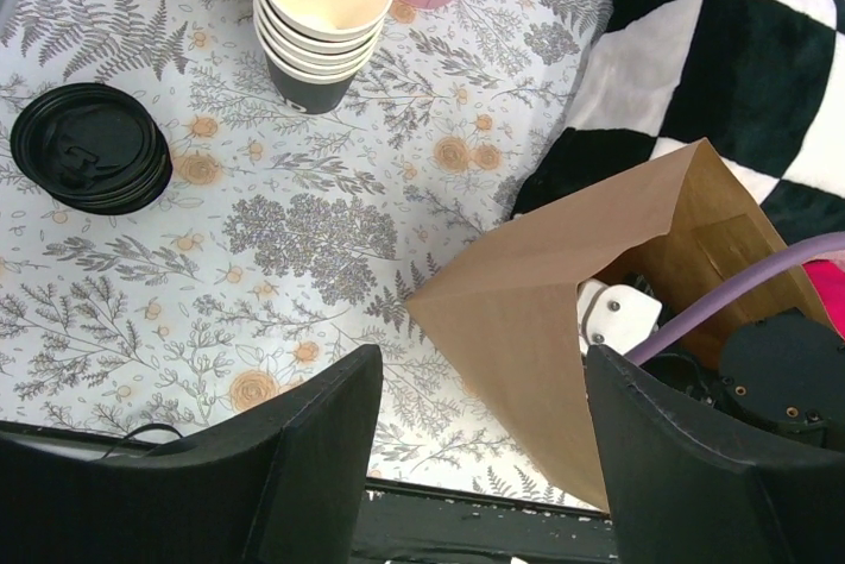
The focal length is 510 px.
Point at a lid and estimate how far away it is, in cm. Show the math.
Position in the image: (87, 144)
Edges: (53, 196), (129, 95)
Size in pixels = √((129 − 53)² + (196 − 95)²) = 126 px
Actual size ≈ 9.3 cm
Depth = focal length × actual size ÷ size in pixels = 510 × 9.3 ÷ 126 = 37.6 cm
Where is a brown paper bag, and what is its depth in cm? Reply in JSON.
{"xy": [668, 224], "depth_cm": 23.9}
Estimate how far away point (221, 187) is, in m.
0.456
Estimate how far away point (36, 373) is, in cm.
39.3
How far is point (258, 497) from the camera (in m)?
0.070
